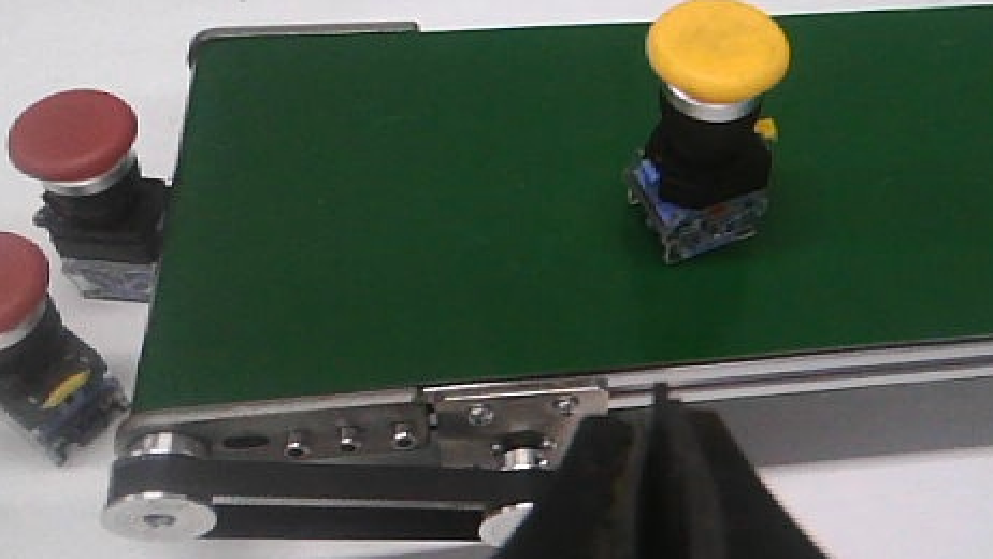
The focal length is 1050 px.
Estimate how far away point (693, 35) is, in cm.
27.4
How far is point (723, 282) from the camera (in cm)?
32.3
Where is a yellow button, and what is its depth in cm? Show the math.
Location: (718, 50)
Edges: (648, 50), (789, 50)
Size in pixels = 789 − 648 = 141 px
Real size ≈ 3.7 cm
Depth = focal length × real size ÷ size in pixels = 1050 × 3.7 ÷ 141 = 27.6 cm
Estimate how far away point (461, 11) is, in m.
0.49
